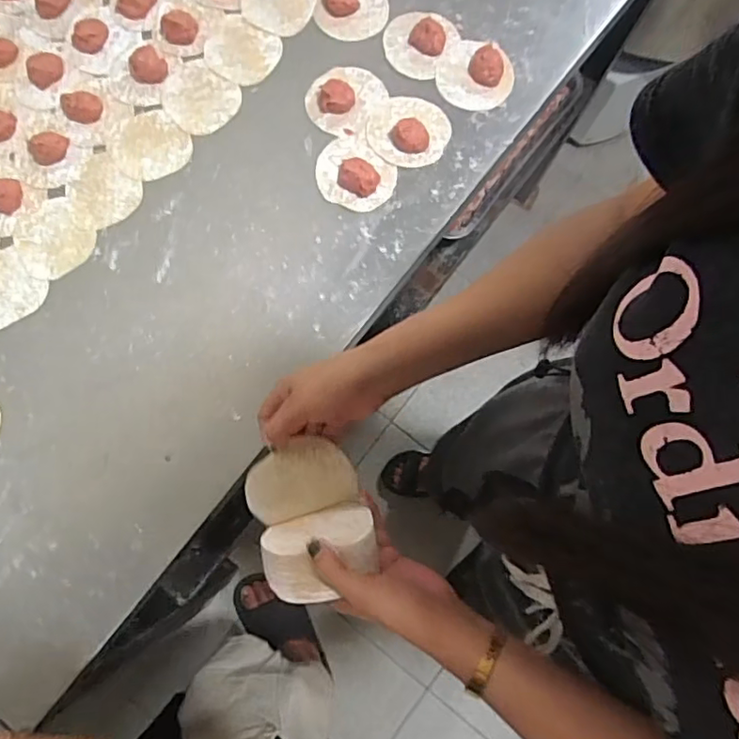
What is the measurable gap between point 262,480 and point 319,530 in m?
0.060

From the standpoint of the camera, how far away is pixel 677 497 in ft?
0.710

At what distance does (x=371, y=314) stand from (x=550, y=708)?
343 mm

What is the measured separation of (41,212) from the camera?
568 mm

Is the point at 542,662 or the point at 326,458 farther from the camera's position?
the point at 326,458

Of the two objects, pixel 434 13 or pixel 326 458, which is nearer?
pixel 326 458

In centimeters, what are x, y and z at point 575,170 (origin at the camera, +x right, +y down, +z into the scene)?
(50.4, -49.1, 144.2)

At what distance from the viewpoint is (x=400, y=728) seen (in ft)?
3.898

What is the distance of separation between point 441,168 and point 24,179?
42.5 cm

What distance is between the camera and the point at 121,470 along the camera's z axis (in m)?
0.519

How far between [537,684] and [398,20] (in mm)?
630

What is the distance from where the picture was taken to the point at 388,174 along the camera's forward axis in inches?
23.16

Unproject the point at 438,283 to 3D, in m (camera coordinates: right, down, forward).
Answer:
(0.111, -0.142, 0.953)

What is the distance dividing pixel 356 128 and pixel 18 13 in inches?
15.91

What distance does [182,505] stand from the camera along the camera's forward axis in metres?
0.516

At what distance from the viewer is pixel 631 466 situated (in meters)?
0.233

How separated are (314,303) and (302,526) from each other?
0.210 meters

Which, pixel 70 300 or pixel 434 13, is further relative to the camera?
pixel 434 13

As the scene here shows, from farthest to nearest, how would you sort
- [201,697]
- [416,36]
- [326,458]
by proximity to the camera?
[201,697] → [416,36] → [326,458]

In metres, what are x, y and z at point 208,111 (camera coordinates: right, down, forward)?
(-0.171, -0.272, 0.598)

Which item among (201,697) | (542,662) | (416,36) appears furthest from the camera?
(201,697)

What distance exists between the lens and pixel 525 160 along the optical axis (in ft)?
3.135

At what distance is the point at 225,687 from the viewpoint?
69.5cm
